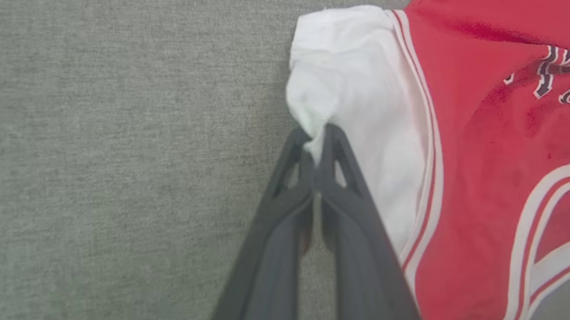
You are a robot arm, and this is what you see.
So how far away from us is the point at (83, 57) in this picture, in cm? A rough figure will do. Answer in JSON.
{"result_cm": 17}
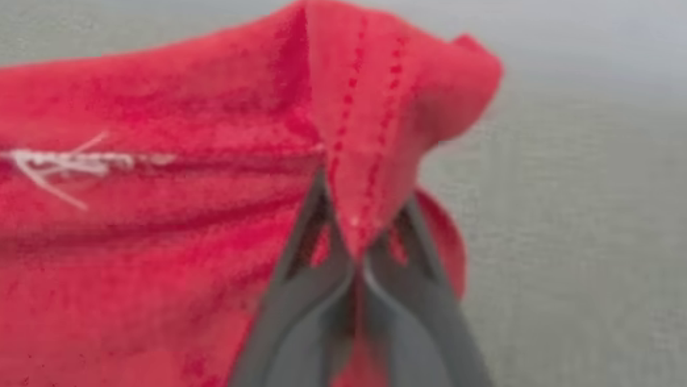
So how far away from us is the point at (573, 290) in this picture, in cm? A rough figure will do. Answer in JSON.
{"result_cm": 33}
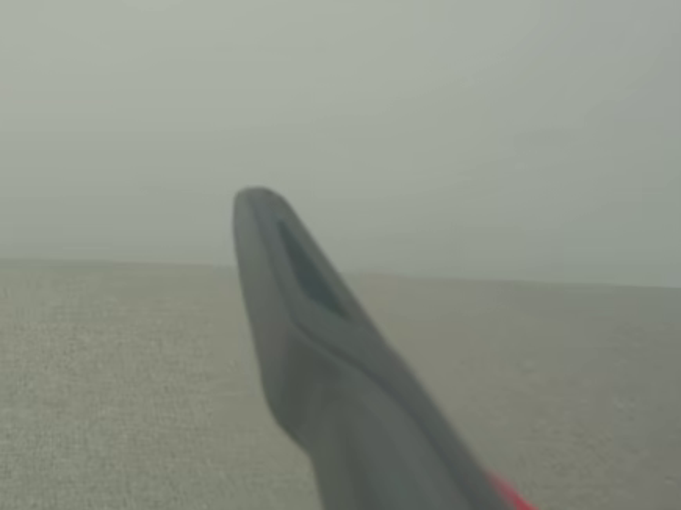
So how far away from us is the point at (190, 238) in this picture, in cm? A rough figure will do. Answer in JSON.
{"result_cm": 75}
